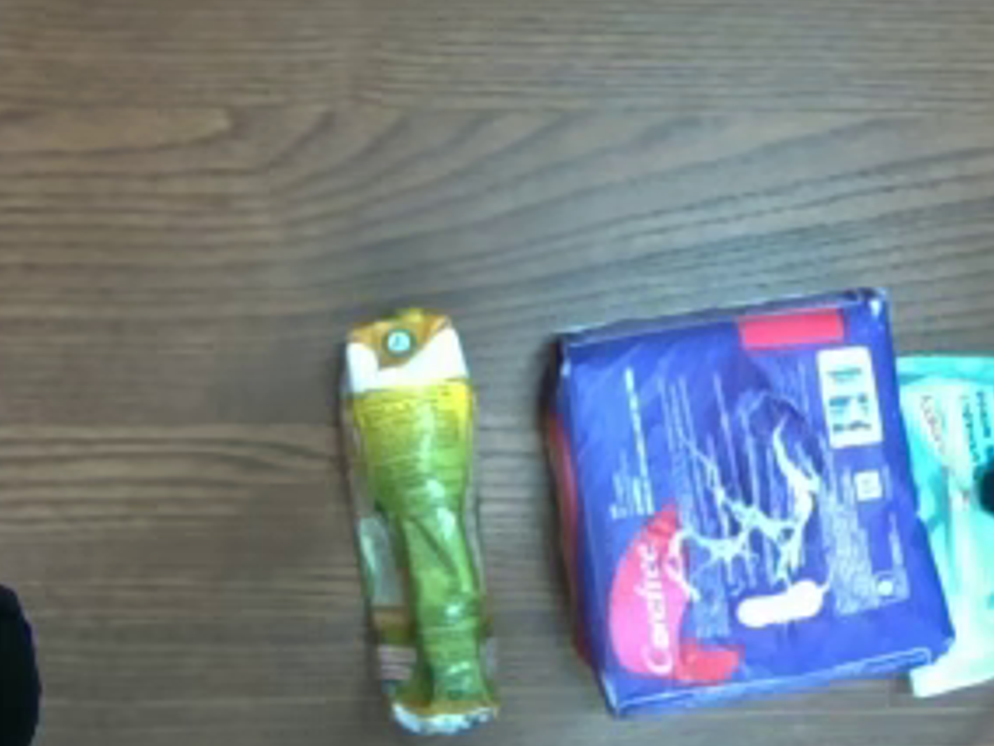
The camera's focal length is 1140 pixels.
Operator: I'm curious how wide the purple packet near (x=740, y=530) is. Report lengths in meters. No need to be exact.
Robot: 0.12m
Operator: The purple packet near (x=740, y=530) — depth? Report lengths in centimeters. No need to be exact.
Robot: 38cm
